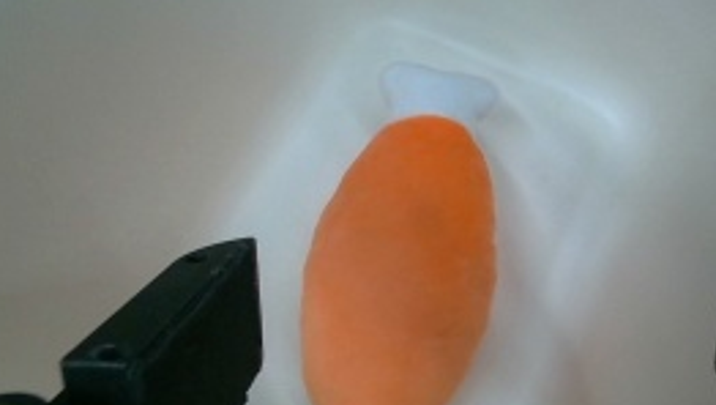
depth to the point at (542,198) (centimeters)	27.0
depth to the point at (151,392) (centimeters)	6.7
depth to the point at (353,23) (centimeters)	30.4
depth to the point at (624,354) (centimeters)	21.8
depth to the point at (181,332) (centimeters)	7.3
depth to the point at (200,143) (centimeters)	26.4
